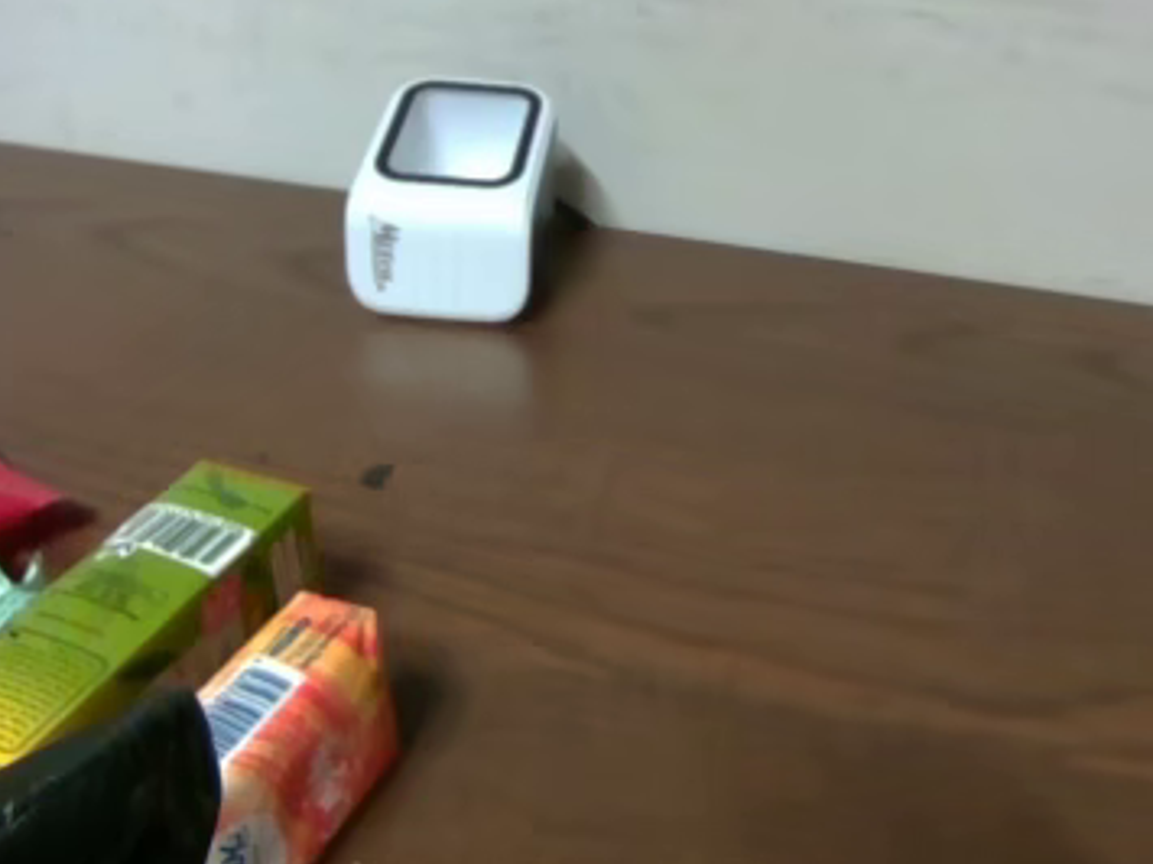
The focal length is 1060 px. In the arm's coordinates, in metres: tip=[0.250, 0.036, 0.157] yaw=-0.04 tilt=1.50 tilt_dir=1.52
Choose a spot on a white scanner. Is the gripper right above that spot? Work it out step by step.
White scanner: at (449, 206)
Where the gripper would land: below the picture
Gap right in the picture ≈ -0.126 m
Gap up in the picture ≈ 0.400 m
Picture right, in the arm's axes = (cos(yaw), sin(yaw)) = (cos(-0.04), sin(-0.04)) = (0.999, -0.040)
Picture up, in the arm's axes = (-sin(yaw), cos(yaw)) = (0.040, 0.999)
Move = gap right · picture right + gap up · picture up = -0.126 · (0.999, -0.040) + 0.400 · (0.040, 0.999) = (-0.110, 0.405) m
Target = tip + move = (0.250, 0.036) + (-0.110, 0.405) = (0.140, 0.441) m
Distance to move = √((-0.110)² + 0.405²) = 0.420 m
Lined up (within 0.02 m)? 0.420 ≥ 0.02, so no
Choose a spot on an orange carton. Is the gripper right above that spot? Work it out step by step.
Orange carton: at (297, 696)
Where the gripper would land: below the picture
Gap right in the picture ≈ -0.095 m
Gap up in the picture ≈ 0.111 m
Picture right, in the arm's axes = (cos(yaw), sin(yaw)) = (cos(-0.04), sin(-0.04)) = (0.999, -0.040)
Picture up, in the arm's axes = (-sin(yaw), cos(yaw)) = (0.040, 0.999)
Move = gap right · picture right + gap up · picture up = -0.095 · (0.999, -0.040) + 0.111 · (0.040, 0.999) = (-0.090, 0.115) m
Target = tip + move = (0.250, 0.036) + (-0.090, 0.115) = (0.160, 0.151) m
Distance to move = √((-0.090)² + 0.115²) = 0.146 m
Lined up (within 0.02 m)? 0.146 ≥ 0.02, so no
